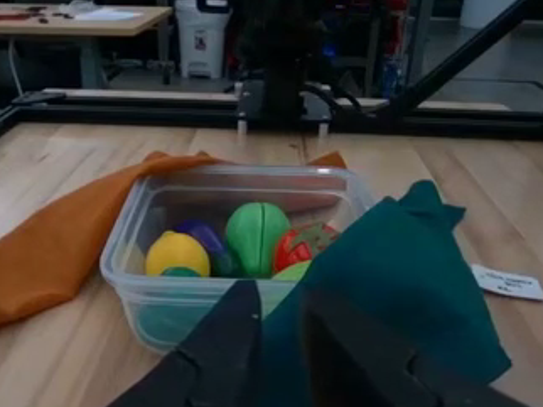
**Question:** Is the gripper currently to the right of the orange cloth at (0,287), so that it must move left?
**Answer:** Yes.

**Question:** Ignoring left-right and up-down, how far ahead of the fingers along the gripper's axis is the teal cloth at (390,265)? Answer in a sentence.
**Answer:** The remaining forward travel before the fingers are even with the teal cloth at (390,265) is 16.2 centimeters.

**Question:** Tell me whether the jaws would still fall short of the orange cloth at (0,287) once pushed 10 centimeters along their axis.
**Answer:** Yes.

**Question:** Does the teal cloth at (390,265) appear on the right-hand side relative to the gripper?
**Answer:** Yes.

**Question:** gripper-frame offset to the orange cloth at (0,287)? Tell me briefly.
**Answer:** You'd move 17.3 centimeters left, 12.1 centimeters down and 24.6 centimeters forward.

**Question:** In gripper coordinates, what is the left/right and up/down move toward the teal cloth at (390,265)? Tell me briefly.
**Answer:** It's 7.2 centimeters right and 6.5 centimeters down.

